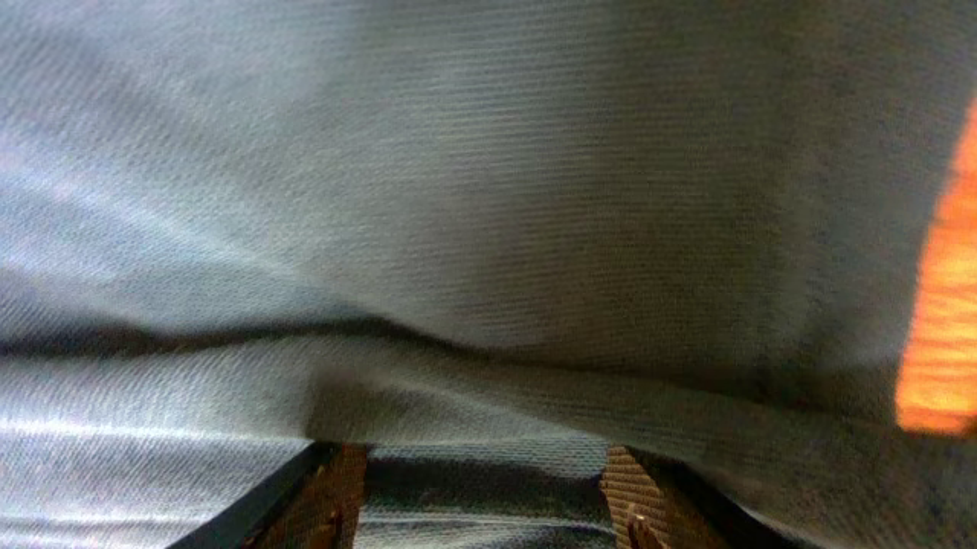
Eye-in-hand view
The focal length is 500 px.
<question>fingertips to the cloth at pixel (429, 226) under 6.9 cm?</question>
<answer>yes</answer>
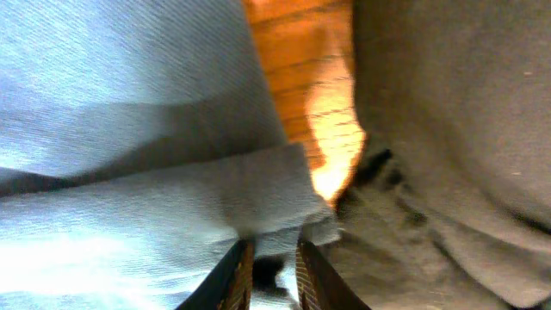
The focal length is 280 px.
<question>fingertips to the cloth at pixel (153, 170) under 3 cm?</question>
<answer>no</answer>
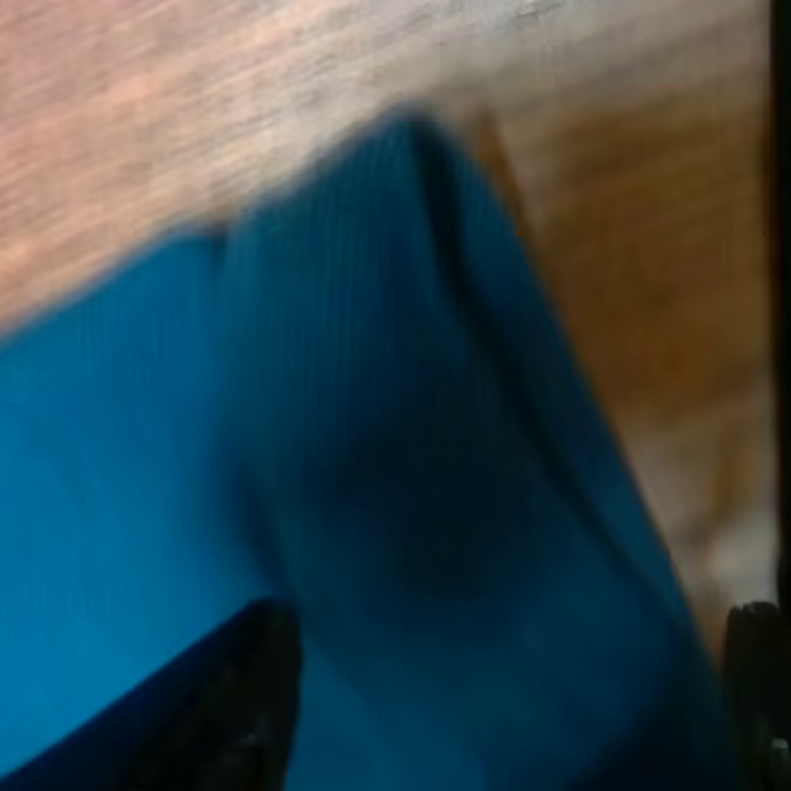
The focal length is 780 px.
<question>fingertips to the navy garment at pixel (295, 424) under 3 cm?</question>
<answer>no</answer>
